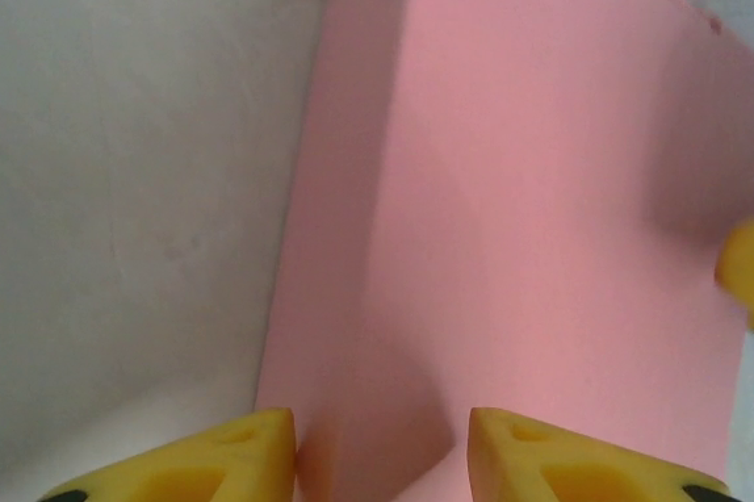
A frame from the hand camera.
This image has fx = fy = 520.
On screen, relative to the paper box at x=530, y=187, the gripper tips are lower.
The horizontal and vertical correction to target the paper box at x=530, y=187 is 3.1 cm to the right and 3.6 cm up.
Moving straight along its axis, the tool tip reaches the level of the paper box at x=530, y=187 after 3.2 cm.
